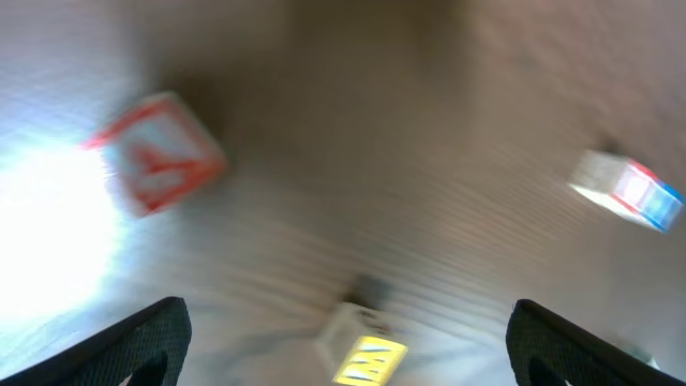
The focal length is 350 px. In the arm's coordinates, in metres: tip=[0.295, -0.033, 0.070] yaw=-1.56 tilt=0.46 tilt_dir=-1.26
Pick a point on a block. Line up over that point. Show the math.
Block: pixel (159, 152)
Spot straight below the gripper: (270, 212)
Gap right in the picture ≈ -0.041 m
Gap up in the picture ≈ 0.038 m
Picture right, in the arm's axes = (cos(yaw), sin(yaw)) = (cos(-1.56), sin(-1.56)) = (0.011, -1.000)
Picture up, in the arm's axes = (-sin(yaw), cos(yaw)) = (1.000, 0.011)
Move = gap right × picture right + gap up × picture up = -0.041 × (0.011, -1.000) + 0.038 × (1.000, 0.011) = (0.038, 0.041) m
New position = tip + move = (0.295, -0.033) + (0.038, 0.041) = (0.333, 0.008) m
Length of the move = √(0.038² + 0.041²) = 0.056 m
Lined up already (within 0.02 m)? 0.056 ≥ 0.02, so no
